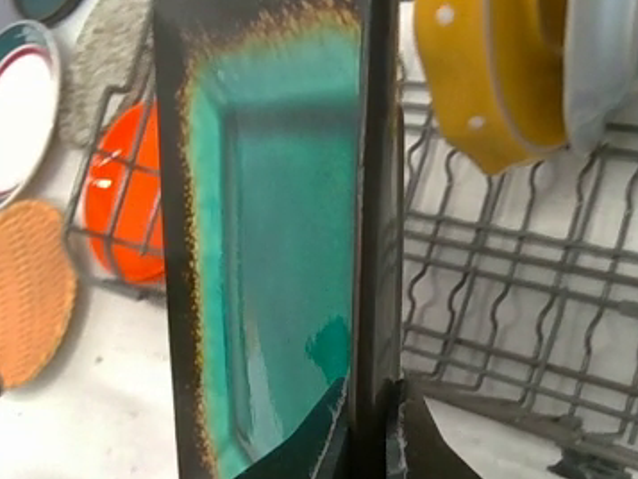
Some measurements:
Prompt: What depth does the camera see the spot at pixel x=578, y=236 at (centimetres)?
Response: 38.3 cm

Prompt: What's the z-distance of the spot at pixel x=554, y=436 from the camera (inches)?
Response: 11.2 in

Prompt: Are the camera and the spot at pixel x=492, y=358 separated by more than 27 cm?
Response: yes

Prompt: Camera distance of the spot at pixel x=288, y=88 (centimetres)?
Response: 18.3 cm

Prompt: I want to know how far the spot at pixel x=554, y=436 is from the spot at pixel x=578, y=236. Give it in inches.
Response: 5.4 in

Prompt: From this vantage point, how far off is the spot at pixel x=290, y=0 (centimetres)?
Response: 17.5 cm

